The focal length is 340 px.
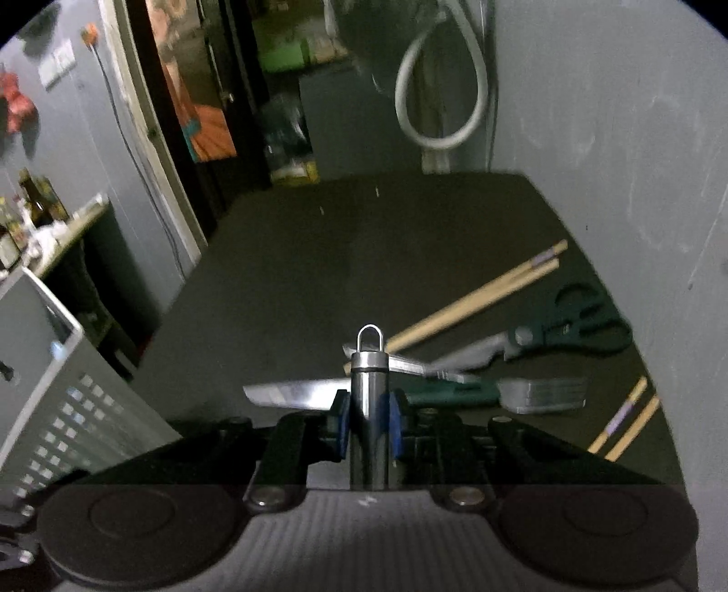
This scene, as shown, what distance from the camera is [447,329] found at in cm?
27.8

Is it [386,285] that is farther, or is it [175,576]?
[386,285]

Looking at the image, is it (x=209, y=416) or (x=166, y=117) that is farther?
(x=166, y=117)

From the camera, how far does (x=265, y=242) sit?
0.41 metres

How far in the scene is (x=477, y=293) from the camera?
29.7cm

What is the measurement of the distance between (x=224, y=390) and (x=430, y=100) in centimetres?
68.9

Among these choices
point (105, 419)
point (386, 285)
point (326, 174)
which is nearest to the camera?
point (105, 419)

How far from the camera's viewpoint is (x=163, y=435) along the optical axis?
0.18 meters

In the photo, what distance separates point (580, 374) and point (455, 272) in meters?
0.16

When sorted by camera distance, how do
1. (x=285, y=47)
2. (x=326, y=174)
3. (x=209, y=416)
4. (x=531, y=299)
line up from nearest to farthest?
(x=209, y=416) → (x=531, y=299) → (x=326, y=174) → (x=285, y=47)

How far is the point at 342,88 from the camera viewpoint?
34.81 inches

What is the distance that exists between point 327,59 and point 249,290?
1.76 metres

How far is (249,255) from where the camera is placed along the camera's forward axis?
0.40 m

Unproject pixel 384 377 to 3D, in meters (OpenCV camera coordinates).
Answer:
(0.006, 0.024, 0.136)

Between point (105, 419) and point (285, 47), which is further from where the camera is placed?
point (285, 47)

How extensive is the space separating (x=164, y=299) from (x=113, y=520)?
1.25 metres

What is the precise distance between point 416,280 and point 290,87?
1.81m

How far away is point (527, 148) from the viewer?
44.4 centimetres

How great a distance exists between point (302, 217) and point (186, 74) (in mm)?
1440

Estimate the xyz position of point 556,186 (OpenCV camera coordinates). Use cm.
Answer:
(24.7, -17.3, 37.1)

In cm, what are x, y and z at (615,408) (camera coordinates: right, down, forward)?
(18.8, 6.9, 20.0)

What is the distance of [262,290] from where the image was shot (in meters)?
0.35

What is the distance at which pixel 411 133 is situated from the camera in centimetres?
56.7
